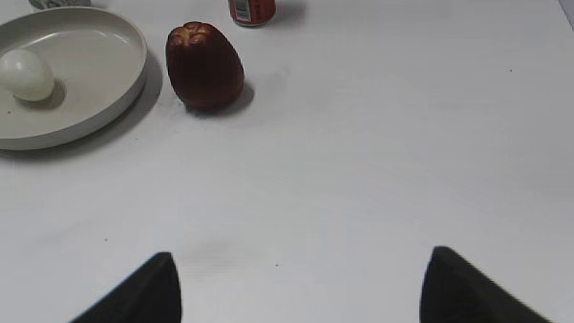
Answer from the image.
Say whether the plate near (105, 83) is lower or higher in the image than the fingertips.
Higher.
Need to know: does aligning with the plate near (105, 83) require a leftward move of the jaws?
Yes.
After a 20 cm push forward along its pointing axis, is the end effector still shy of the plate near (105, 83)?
Yes.
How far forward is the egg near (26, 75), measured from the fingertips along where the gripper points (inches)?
13.9 in.
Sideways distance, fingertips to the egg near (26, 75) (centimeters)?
25.2 cm left.
